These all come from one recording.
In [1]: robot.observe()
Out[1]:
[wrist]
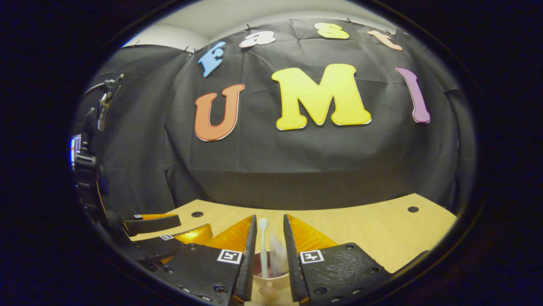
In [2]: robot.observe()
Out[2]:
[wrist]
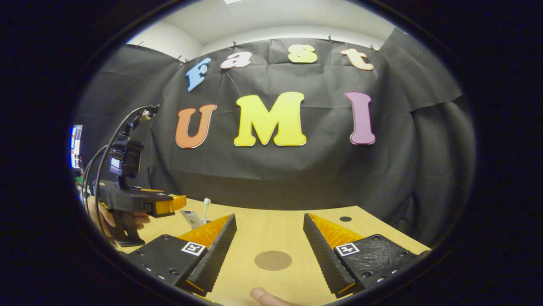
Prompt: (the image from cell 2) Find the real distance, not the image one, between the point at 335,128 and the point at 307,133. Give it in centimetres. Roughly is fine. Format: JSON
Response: {"estimate_cm": 14}

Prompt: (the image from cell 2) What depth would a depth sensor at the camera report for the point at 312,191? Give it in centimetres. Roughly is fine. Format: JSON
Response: {"estimate_cm": 60}

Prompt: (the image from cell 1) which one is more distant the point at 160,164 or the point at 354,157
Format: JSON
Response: {"estimate": "point at 160,164"}

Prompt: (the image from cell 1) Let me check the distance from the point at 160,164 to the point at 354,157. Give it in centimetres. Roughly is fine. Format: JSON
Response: {"estimate_cm": 101}

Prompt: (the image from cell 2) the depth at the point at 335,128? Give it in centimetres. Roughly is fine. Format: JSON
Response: {"estimate_cm": 56}

